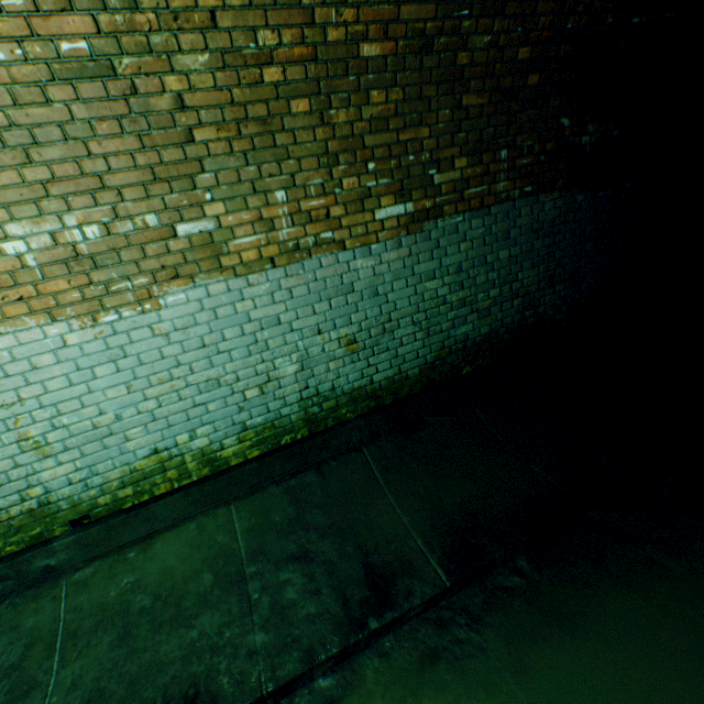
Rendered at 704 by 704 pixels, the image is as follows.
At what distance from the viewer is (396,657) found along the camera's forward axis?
2.13m

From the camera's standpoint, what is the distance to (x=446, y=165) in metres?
3.15

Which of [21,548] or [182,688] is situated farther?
[21,548]

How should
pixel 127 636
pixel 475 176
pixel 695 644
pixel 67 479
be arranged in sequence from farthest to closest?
pixel 475 176, pixel 67 479, pixel 127 636, pixel 695 644

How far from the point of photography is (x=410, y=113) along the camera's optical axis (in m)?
2.86

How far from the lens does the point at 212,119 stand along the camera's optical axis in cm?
236

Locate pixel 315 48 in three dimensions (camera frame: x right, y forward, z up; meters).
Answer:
(-0.25, 2.37, 2.04)

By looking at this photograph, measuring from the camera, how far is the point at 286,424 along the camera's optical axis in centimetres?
325

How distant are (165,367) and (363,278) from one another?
179cm

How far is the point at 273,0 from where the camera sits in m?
2.13

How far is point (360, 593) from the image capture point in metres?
2.41

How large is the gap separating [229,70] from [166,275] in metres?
1.41

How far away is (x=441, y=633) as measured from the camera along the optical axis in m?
2.21

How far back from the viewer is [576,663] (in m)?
1.93

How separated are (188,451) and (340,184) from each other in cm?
255

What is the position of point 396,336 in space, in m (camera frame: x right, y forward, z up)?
(0.44, 3.45, 0.16)

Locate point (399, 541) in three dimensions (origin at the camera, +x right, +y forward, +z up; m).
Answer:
(0.37, 2.70, -1.46)

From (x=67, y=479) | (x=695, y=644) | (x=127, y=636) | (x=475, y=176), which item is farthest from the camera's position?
(x=475, y=176)

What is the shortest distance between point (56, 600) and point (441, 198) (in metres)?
4.43

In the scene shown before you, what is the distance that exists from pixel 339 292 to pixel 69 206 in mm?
1942

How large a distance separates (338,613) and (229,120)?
3.38 metres

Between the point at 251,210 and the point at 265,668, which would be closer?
the point at 265,668

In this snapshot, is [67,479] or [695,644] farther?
[67,479]
